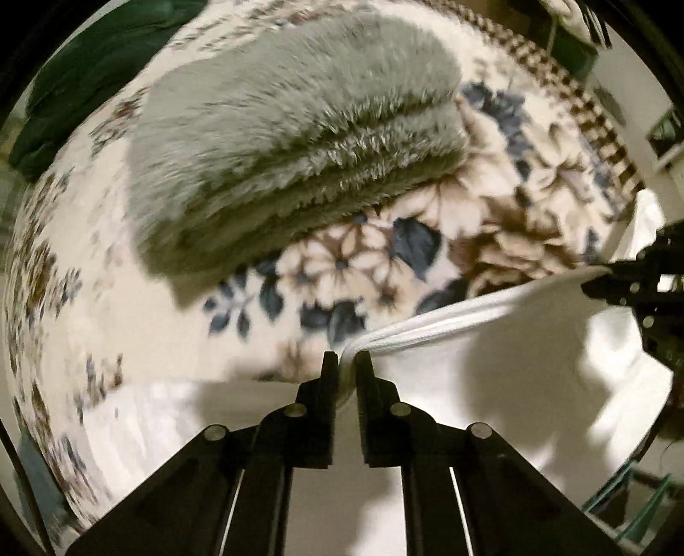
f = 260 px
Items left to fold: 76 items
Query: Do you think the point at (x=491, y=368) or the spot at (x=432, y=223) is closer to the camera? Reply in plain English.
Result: Comparing how far the point at (x=491, y=368) and the spot at (x=432, y=223) are from the camera, the nearer is the point at (x=491, y=368).
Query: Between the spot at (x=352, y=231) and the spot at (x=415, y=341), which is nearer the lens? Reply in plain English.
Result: Of the spot at (x=352, y=231) and the spot at (x=415, y=341), the one nearer the lens is the spot at (x=415, y=341).
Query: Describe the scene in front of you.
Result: A black gripper is pinching the edge of a piece of white fabric, and another black gripper at the right is also holding it. The fabric lies over a cream surface with a floral pattern in brown and dark blue. A folded, fuzzy grey-green item rests further back, with a dark green one near the upper left corner.
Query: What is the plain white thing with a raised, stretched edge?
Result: A piece of white fabric
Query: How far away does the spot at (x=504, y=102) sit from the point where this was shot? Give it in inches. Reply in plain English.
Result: The spot at (x=504, y=102) lies at roughly 11.1 inches from the camera.
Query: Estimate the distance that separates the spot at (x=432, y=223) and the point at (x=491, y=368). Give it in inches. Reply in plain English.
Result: The point at (x=491, y=368) lies at a distance from the spot at (x=432, y=223) of about 7.0 inches.
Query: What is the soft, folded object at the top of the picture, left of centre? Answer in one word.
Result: Towel
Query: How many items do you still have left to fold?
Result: 76 items
